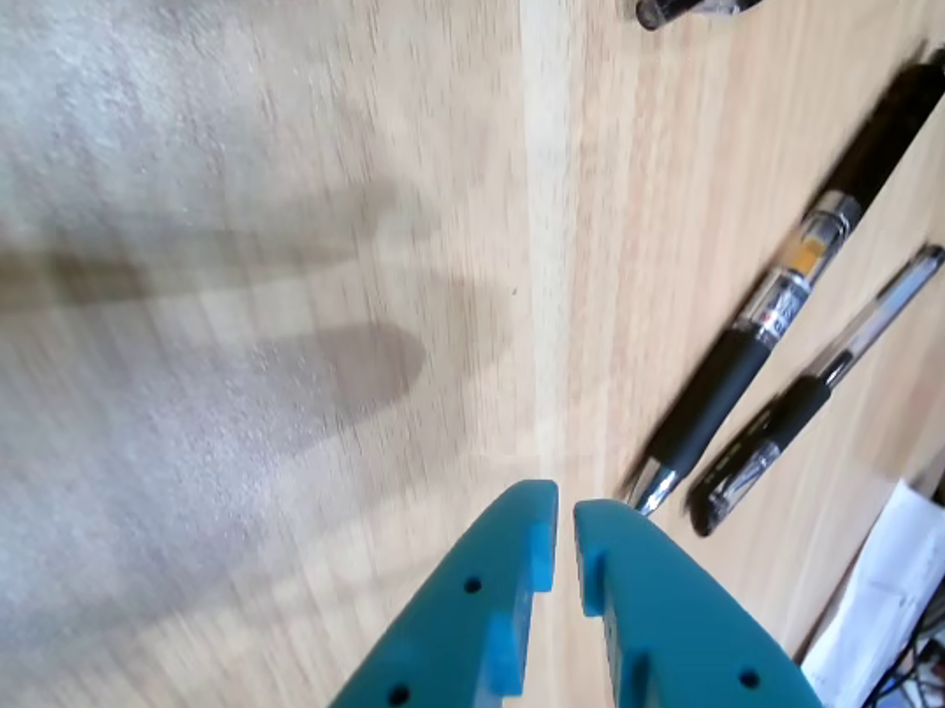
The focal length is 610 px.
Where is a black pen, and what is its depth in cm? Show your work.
Position in the image: (735, 357)
Edge pixels: (775, 265), (811, 289)
Size in the image = sqrt((811 - 775)**2 + (289 - 265)**2) = 43 px
Physical size ~ 1.4 cm
Depth = focal length * physical size / size in the image = 610 * 1.4 / 43 = 19.9 cm
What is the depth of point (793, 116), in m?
0.184
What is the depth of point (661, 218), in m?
0.167
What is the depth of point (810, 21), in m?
0.171
